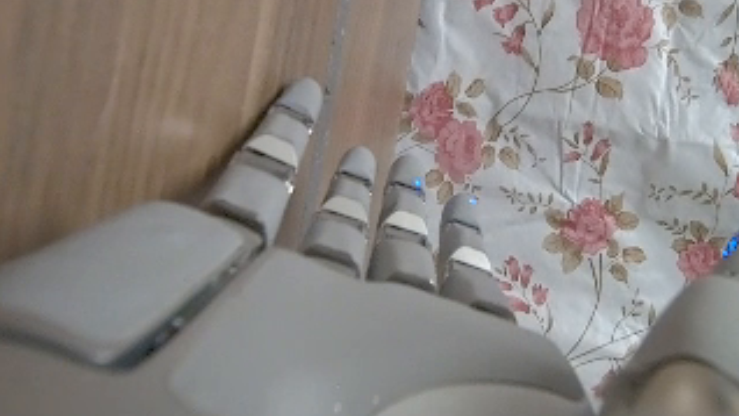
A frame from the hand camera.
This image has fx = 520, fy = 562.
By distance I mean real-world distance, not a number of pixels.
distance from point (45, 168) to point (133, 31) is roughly 0.030 m
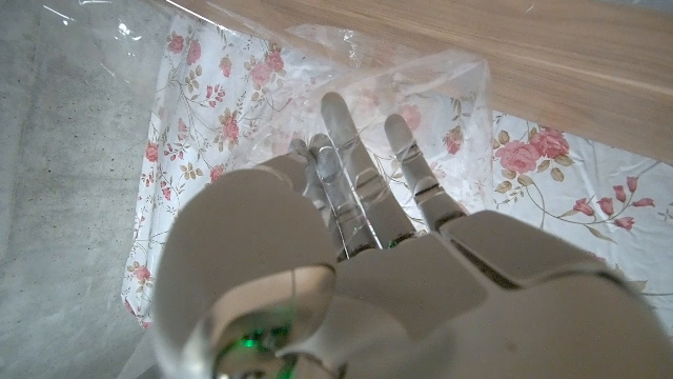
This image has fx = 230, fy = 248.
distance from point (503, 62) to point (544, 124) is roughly 0.188 m
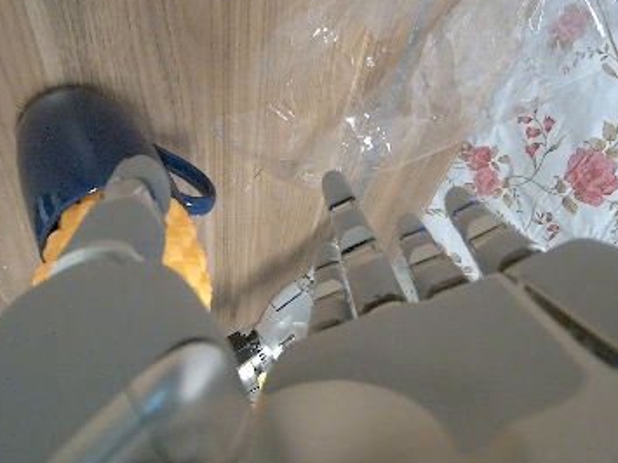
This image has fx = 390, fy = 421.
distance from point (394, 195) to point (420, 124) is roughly 0.198 m
